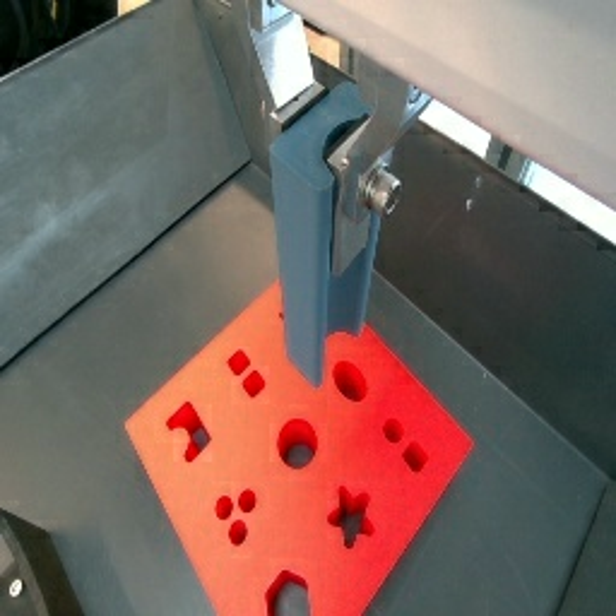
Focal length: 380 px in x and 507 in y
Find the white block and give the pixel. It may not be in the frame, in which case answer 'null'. null
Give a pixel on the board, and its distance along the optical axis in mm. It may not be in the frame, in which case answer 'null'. [261, 410], 354 mm
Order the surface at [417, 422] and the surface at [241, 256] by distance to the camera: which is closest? The surface at [417, 422].
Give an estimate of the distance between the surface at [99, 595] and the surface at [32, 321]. About 259 mm.
